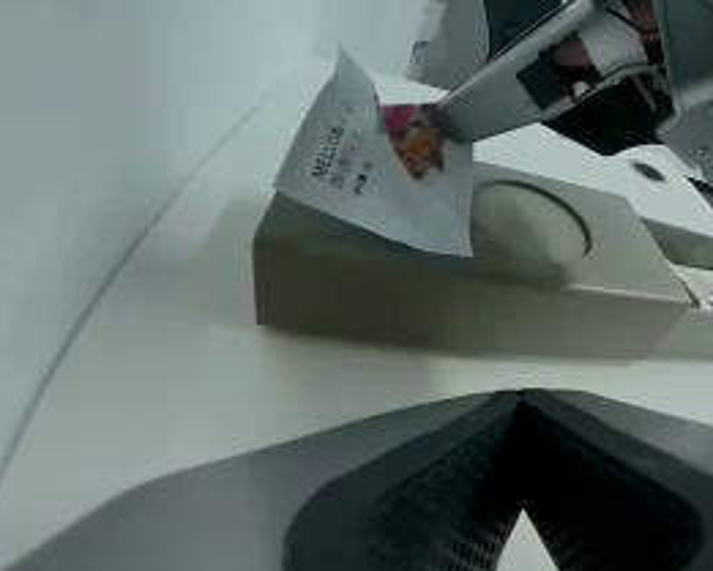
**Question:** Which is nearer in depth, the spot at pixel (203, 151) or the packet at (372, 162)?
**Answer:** the packet at (372, 162)

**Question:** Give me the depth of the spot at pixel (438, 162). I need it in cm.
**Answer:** 18.5 cm

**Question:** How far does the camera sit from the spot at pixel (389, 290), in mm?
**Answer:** 207 mm

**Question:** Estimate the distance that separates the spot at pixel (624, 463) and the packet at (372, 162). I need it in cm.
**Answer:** 15.3 cm

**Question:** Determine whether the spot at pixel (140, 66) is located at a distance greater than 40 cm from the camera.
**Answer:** nope

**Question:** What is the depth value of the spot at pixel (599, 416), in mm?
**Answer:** 83 mm

